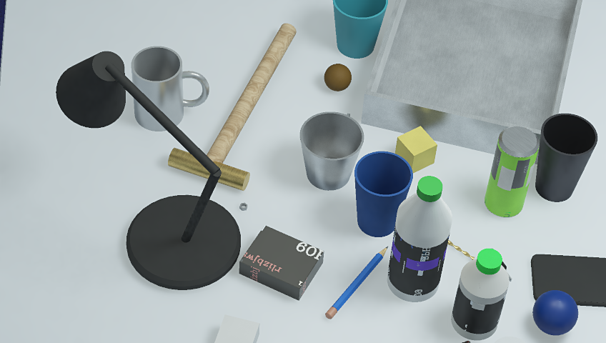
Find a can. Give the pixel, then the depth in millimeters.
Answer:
[511,171], 1831 millimeters

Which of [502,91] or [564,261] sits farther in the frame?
[502,91]

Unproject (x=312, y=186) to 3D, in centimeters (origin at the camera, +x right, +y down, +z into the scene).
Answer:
(1.3, 2.0, 192.9)

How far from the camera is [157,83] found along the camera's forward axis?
1.91 metres

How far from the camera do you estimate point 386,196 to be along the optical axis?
1794 mm

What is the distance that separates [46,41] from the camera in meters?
2.08

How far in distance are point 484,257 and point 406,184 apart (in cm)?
18.6

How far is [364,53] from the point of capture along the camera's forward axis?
6.823 ft

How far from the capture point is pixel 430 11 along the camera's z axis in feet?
7.07

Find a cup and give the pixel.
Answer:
(330, 143)

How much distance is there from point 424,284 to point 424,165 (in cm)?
22.6

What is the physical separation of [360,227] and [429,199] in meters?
0.22

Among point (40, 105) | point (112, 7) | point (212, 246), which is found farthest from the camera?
point (112, 7)

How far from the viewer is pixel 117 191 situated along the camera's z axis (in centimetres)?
190.9

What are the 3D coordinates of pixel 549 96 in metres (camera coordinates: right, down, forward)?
(0.357, -0.108, 2.052)

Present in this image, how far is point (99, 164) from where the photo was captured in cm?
193.7

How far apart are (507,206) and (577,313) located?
0.19 metres

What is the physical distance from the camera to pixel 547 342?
1.78m

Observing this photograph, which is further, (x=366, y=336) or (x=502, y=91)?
(x=502, y=91)
